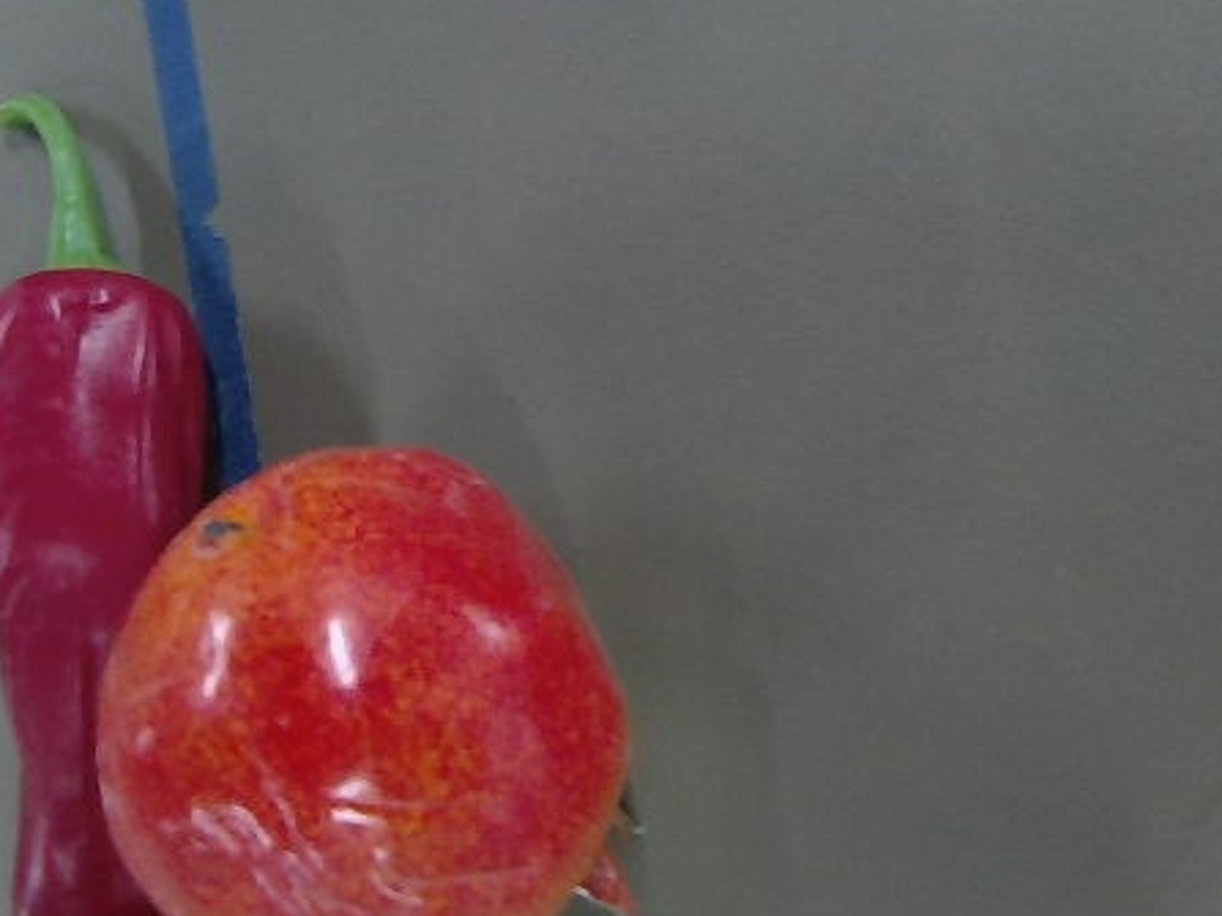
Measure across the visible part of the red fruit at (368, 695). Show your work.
Physical size ≈ 7.4 cm
Edge pixels: (102, 695), (619, 695)
Size in pixels = 619 - 102 = 517 px
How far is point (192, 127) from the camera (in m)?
0.260
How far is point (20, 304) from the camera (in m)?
0.233
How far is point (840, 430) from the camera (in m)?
0.218
